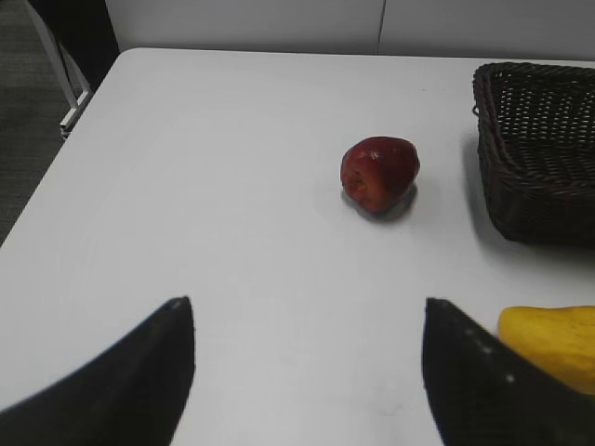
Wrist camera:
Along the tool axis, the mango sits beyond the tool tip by seventeen centimetres.
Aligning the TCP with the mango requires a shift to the right.
